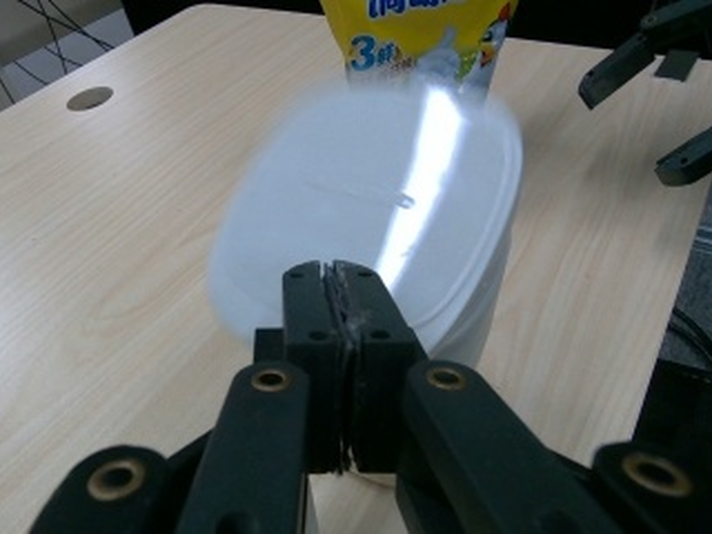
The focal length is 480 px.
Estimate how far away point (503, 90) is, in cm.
39.7
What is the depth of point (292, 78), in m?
0.467
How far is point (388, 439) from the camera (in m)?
0.081
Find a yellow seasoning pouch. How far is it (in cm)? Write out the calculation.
Location: (428, 41)
Opposite edges: (341, 48), (497, 48)
Size in the image = 497 - 341 = 156 px
True size: about 9.2 cm
Distance from the camera = focal length * true size / size in the image = 480 * 9.2 / 156 = 28.3 cm
